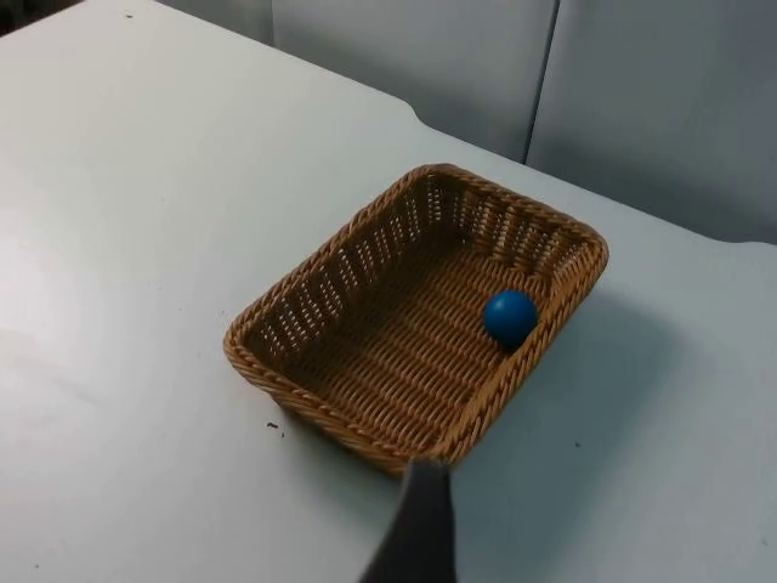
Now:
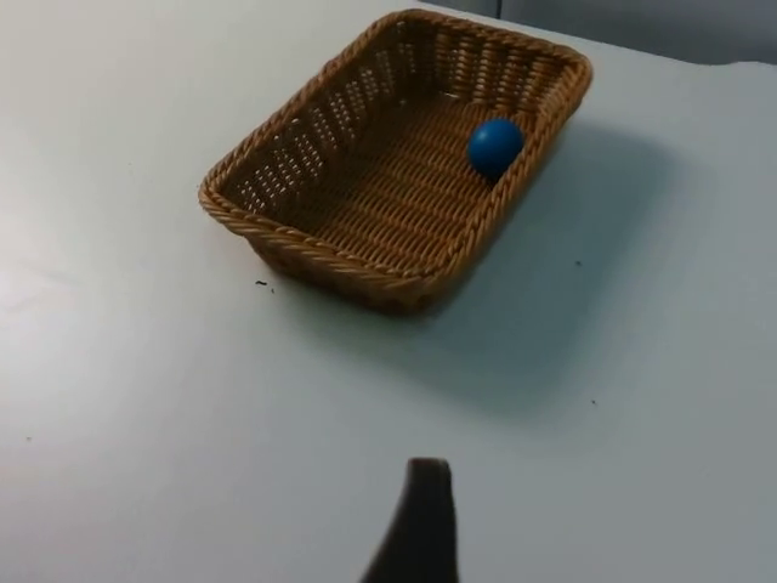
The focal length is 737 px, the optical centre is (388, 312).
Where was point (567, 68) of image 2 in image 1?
[585, 245]
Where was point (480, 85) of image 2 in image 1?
[500, 242]
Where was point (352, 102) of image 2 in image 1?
[378, 248]
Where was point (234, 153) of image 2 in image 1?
[262, 301]
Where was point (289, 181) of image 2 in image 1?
[310, 324]
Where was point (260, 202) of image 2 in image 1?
[280, 345]
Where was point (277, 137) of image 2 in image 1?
[304, 285]
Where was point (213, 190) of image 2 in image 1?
[237, 340]
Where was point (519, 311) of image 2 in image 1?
[515, 489]
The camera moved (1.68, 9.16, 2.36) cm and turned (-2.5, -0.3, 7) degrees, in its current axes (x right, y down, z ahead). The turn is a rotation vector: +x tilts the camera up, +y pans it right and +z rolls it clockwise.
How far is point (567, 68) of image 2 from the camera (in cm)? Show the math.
Match in image 1: (585, 245)
Lens distortion: small
With the camera's turn undone = (585, 245) rotated by (2.5, 0.3, -7) degrees = (579, 188)
Disparity in y = 188 - 68 = 120 px
Pixels from centre = 188 - 312 = -124 px
Depth = (focal length * move down - pixels from centre * move ahead) / disparity = (737 * 9.16 - (-124) * 2.36) / 120 = (6750.92 - (-292.64)) / 120 = 7043.56 / 120 = 58.7 cm
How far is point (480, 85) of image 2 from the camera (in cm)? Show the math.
Match in image 1: (500, 242)
Lens distortion: small
With the camera's turn undone = (500, 242) rotated by (2.5, 0.3, -7) degrees = (493, 196)
Disparity in y = 196 - 85 = 111 px
Pixels from centre = 196 - 312 = -116 px
Depth = (focal length * move down - pixels from centre * move ahead) / disparity = (737 * 9.16 - (-116) * 2.36) / 111 = (6750.92 - (-273.76)) / 111 = 7024.68 / 111 = 63.3 cm
